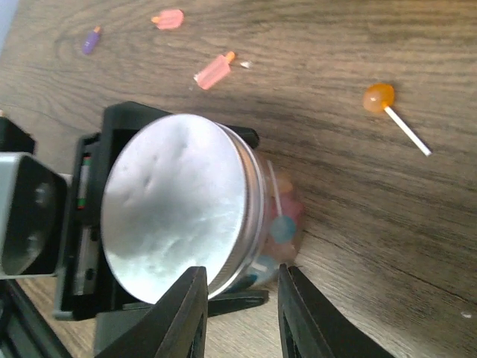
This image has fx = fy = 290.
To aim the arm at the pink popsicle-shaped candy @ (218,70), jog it 0.7 inches left and 2.1 inches up.
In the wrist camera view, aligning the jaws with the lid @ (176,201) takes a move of 1.1 inches left and 0.5 inches up.
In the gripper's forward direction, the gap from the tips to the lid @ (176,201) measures 1.3 inches.
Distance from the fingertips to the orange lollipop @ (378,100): 4.4 inches.
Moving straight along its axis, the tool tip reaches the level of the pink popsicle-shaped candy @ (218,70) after 6.4 inches.
